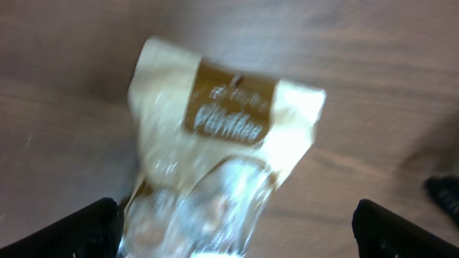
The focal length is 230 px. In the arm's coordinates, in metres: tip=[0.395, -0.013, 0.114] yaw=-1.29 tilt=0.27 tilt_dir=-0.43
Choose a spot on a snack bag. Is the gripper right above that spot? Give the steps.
Snack bag: at (225, 120)
Going straight down, the gripper lands at: (208, 144)
Error right in the image ~ 0.014 m
Error up in the image ~ 0.018 m
Image right, in the arm's axes = (cos(yaw), sin(yaw)) = (cos(-1.29), sin(-1.29)) = (0.277, -0.961)
Image up, in the arm's axes = (-sin(yaw), cos(yaw)) = (0.961, 0.277)
Move = error right * image right + error up * image up = 0.014 * (0.277, -0.961) + 0.018 * (0.961, 0.277) = (0.021, -0.008) m
Target = tip + move = (0.395, -0.013) + (0.021, -0.008) = (0.416, -0.021) m
Distance to move = sqrt(0.021**2 + (-0.008)**2) = 0.022 m
Lined up (within 0.02 m)? 0.022 >= 0.02, so no
